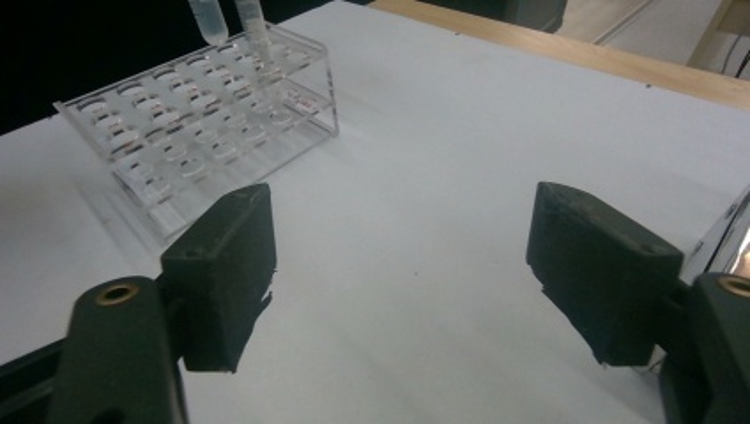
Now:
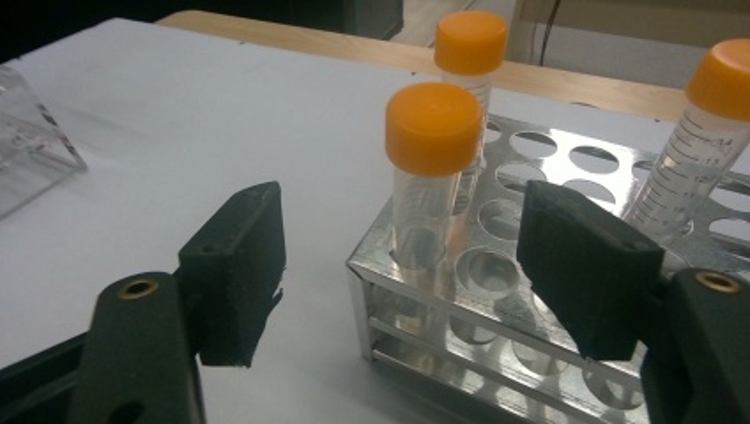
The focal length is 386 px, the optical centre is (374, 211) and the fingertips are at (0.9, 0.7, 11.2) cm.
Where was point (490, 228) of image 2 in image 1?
out of view
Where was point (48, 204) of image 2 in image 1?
[311, 161]
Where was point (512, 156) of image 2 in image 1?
out of view
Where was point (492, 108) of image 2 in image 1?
out of view
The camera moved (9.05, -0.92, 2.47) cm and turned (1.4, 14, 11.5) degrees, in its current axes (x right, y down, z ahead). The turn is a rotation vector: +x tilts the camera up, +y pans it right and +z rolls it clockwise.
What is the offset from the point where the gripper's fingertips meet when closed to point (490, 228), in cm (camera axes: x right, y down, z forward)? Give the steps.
Match in image 1: out of view, so can't triangulate
Depth ≈ 12.8 cm
Right of the camera = (x - centre x) · depth / focal length = (490 - 374) · 12.8 / 386 = 3.8 cm
Down from the camera = (y - centre y) · depth / focal length = (228 - 211) · 12.8 / 386 = 0.6 cm
Offset = (right, down, depth) - fingertips = (3.8, 0.6, 12.8) - (0.9, 0.7, 11.2) = (2.9, -0.1, 1.6) cm
Between the fingers? no
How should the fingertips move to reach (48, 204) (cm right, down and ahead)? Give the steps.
Match in image 1: (311, 161)
Lens distortion: small
With the camera's turn undone = (311, 161) rotated by (-1.4, -14, -11.5) degrees = (200, 192)
Parallax in x = 200 - 48 = 152 px
Pixels from centre = 200 - 374 = -174 px
Depth = (focal length · move right - pixels from centre · move ahead) / parallax = (386 · 9.05 - (-174) · 2.47) / 152 = (3493.3 - (-429.78)) / 152 = 3923.08 / 152 = 25.8 cm
Right of the camera ≈ -22.0 cm
Down from the camera ≈ -0.5 cm
Offset = (right, down, depth) - fingertips = (-22.0, -0.5, 25.8) - (0.9, 0.7, 11.2) = (-22.9, -1.2, 14.6) cm
Between the fingers? no
